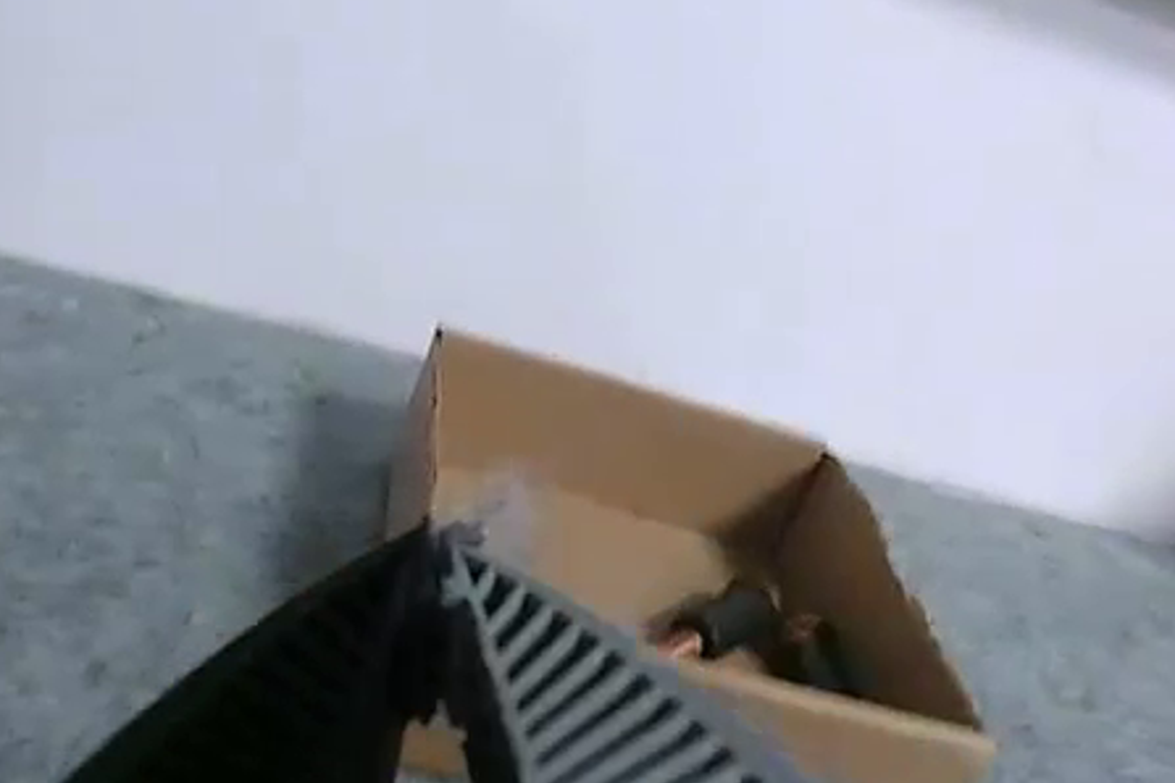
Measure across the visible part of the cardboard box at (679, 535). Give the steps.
Actual span ≈ 18.9 cm
Endpoints: (421, 375), (977, 719)
Apparent span = √((977 − 421)² + (719 − 375)²) = 654 px
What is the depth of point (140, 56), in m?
0.419
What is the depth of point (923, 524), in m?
0.514
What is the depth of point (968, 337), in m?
0.518
